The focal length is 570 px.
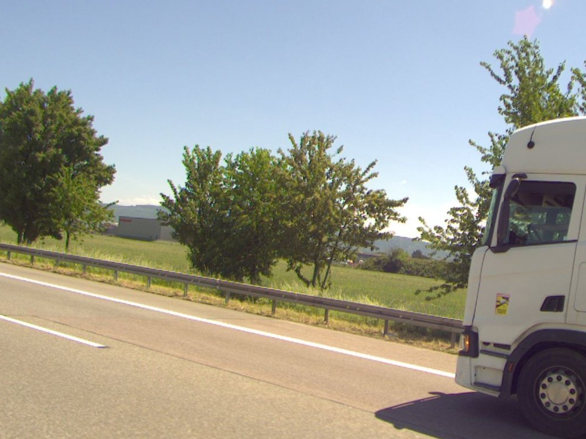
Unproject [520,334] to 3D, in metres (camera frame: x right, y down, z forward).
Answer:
(2.64, 1.28, 6.24)

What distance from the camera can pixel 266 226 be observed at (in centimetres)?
2280

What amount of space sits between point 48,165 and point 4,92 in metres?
5.74

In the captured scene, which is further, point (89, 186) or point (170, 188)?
point (89, 186)

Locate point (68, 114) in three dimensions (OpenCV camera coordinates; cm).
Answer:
(-1358, -611, 3912)

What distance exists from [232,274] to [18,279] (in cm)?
844

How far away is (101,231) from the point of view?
38580 millimetres

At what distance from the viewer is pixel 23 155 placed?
3775cm

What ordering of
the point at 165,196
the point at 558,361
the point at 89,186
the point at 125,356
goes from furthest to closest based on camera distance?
the point at 89,186 > the point at 165,196 > the point at 125,356 > the point at 558,361

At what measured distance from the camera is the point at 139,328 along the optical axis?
36.3ft

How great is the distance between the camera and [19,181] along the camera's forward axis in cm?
3626

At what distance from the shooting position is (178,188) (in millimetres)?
27212

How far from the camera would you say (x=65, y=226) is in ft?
116

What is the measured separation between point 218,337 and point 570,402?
671 cm

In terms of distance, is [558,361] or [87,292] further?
[87,292]

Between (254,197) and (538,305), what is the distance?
18743 millimetres

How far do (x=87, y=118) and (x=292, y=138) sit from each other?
833 inches

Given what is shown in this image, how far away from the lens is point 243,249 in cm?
2552

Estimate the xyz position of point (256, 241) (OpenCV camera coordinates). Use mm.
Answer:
(-1527, 926, 25266)

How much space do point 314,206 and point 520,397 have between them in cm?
1575

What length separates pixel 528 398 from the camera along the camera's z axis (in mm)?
6033

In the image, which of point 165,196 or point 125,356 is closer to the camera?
point 125,356

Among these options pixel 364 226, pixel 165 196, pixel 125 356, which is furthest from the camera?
pixel 165 196
